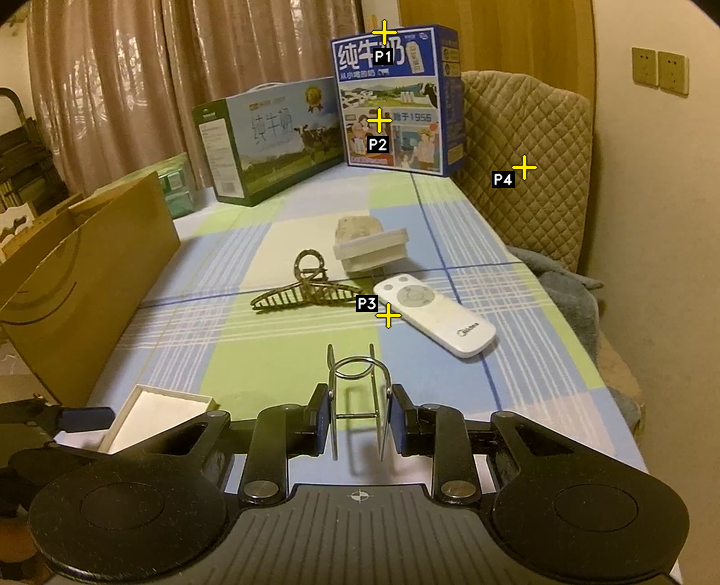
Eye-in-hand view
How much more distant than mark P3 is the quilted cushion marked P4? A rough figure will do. 0.34 m
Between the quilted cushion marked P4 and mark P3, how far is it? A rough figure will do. 0.58 m
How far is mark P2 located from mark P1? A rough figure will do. 0.18 m
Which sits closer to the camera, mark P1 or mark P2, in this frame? mark P1
